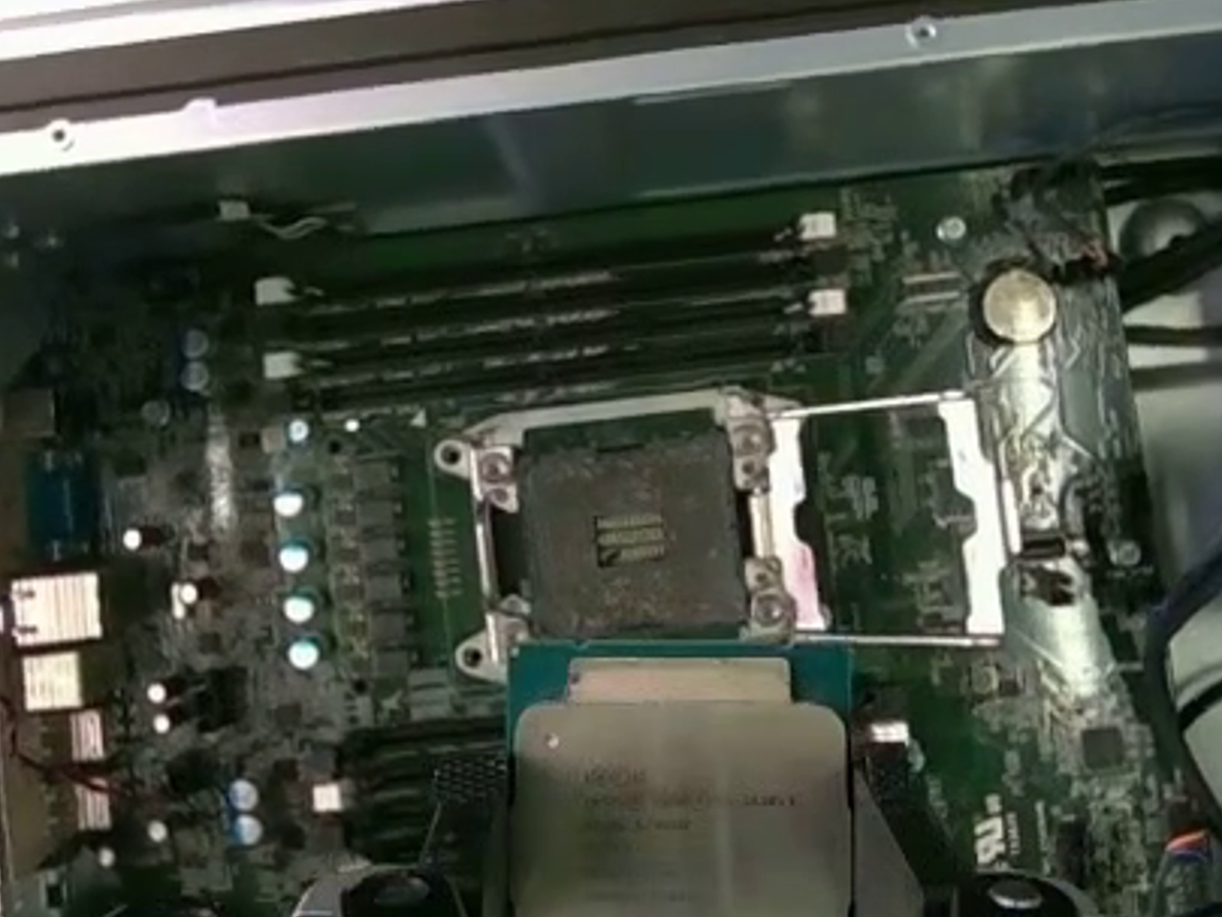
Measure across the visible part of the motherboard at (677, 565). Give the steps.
True size: about 30.2 cm
Opposite edges: (0, 592), (1143, 547)
Size in pixels = sqrt((1143 - 0)^2 + (592 - 547)^2) = 1144 px
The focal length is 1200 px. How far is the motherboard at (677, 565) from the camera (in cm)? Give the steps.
Distance = focal length * true size / size in pixels = 1200 * 30.2 / 1144 = 31.7 cm
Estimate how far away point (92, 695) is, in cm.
31.0
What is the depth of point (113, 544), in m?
0.332
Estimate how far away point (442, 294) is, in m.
0.334
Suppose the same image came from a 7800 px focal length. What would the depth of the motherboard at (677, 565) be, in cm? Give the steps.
Distance = focal length * true size / size in pixels = 7800 * 30.2 / 1144 = 205.9 cm
